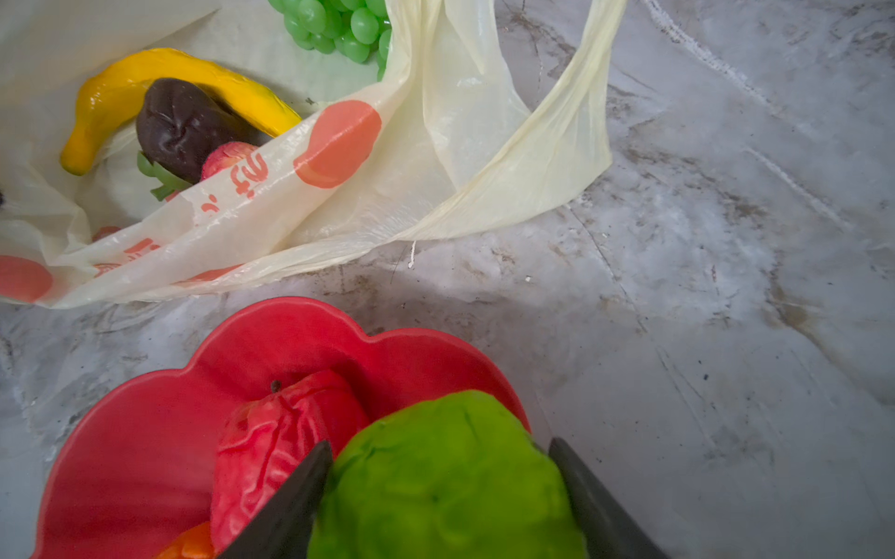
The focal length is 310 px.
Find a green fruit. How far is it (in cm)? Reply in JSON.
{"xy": [446, 485], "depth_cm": 7.1}
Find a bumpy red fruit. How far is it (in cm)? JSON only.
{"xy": [277, 435], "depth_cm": 12.2}
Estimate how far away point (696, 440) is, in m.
0.161
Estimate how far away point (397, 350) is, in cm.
14.5
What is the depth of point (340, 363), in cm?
15.8
